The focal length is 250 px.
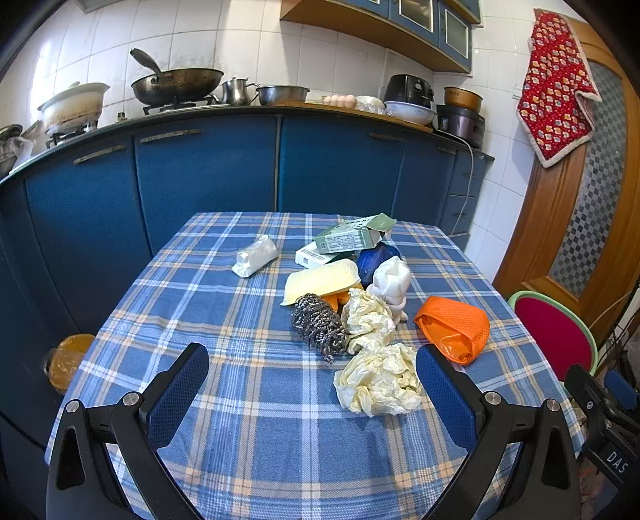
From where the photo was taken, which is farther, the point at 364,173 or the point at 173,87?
the point at 364,173

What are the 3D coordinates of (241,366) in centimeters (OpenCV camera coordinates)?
(-6.7, 8.5, 20.7)

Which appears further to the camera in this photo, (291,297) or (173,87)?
(173,87)

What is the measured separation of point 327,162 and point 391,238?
36.8cm

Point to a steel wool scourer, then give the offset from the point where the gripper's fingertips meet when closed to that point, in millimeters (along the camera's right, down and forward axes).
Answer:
(317, 326), offset (3, 13, 84)

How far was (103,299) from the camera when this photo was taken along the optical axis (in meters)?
0.541

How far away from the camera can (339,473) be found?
133 millimetres

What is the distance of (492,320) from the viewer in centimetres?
27.0

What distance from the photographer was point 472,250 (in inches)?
53.09

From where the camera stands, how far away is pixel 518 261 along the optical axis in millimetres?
1018

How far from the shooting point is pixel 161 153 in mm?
463

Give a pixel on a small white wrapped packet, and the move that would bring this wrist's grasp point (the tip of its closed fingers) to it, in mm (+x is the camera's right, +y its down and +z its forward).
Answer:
(256, 256), offset (-77, -57, 192)

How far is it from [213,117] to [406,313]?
0.592 meters

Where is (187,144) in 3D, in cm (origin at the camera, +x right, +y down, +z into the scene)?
(-31.0, -31.4, 48.4)

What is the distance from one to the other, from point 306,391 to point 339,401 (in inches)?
1.15

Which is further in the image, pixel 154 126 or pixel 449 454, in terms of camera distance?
pixel 154 126

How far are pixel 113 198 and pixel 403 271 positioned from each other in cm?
64.7

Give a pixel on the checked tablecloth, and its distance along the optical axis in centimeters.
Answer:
[239,419], 16.4 centimeters

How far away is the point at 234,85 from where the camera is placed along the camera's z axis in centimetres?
73.3

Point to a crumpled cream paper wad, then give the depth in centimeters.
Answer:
(380, 379), 16.7 centimeters

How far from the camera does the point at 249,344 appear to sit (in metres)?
0.230
